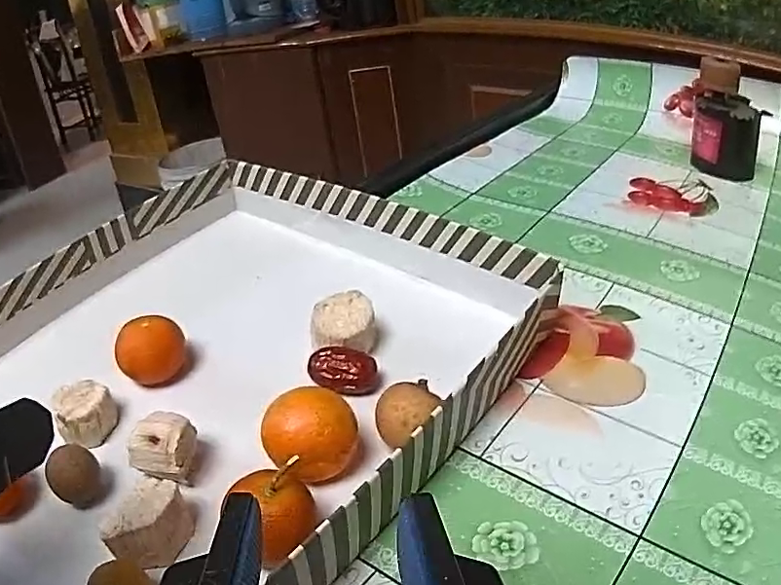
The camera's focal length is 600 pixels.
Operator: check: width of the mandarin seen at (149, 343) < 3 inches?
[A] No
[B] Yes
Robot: [B]
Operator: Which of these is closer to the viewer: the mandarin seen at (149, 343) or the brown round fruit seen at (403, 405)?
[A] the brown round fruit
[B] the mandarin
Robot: [A]
